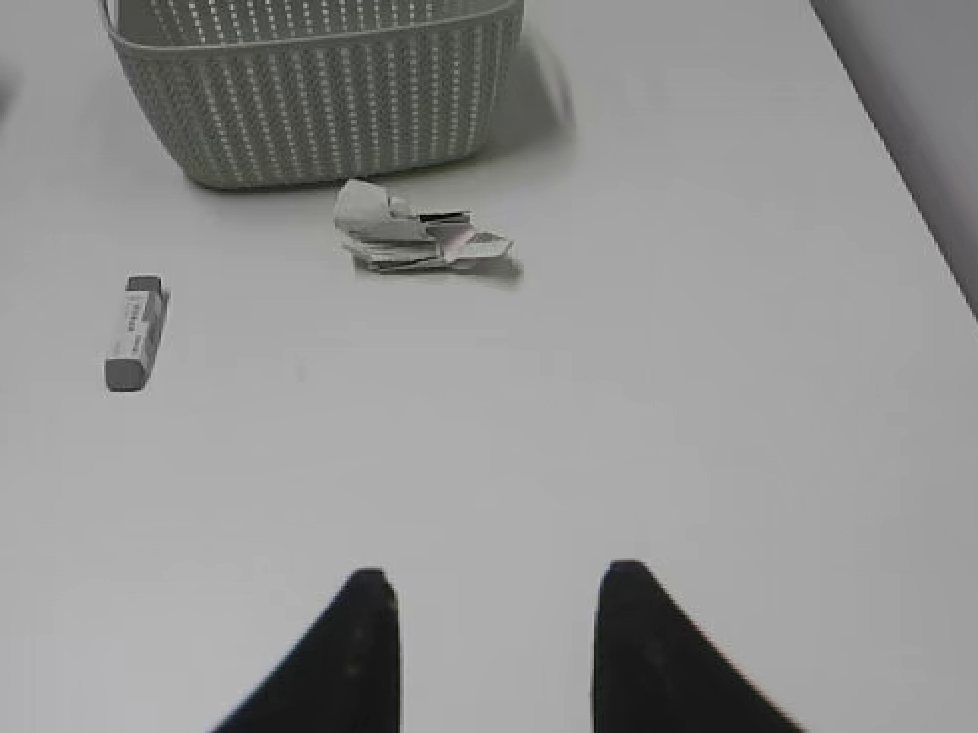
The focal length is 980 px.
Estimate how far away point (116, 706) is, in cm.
35.5
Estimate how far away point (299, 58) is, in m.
0.462
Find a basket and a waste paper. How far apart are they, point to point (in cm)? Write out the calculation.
Basket: pixel (311, 90), depth: about 47.8 cm
Waste paper: pixel (413, 228), depth: about 48.0 cm
Difference in the image plane: about 8.2 cm
Depth difference = 48.0 - 47.8 = 0.2 cm
Straight-line distance = sqrt(difference in the image plane^2 + depth difference^2) = sqrt(8.2^2 + 0.2^2) = 8.2 cm
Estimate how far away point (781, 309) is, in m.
0.480
